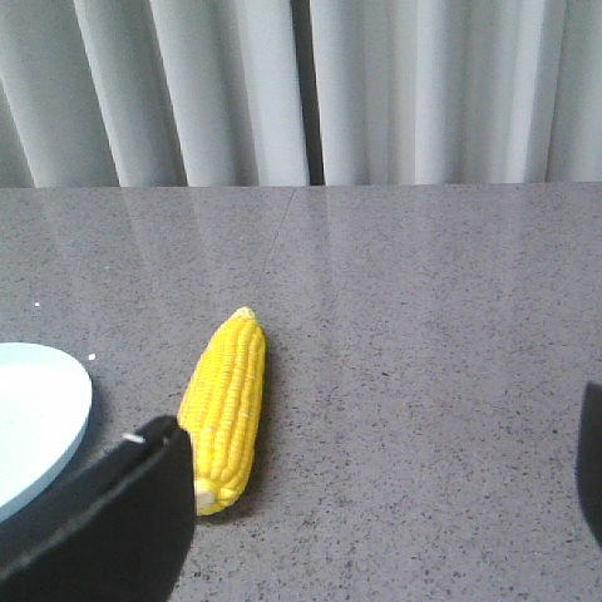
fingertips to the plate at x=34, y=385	0.42 metres
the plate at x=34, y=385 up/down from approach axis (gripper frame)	0.15 metres down
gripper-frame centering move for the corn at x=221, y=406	0.10 metres to the left; 0.13 metres down
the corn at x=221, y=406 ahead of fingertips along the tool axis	0.22 metres
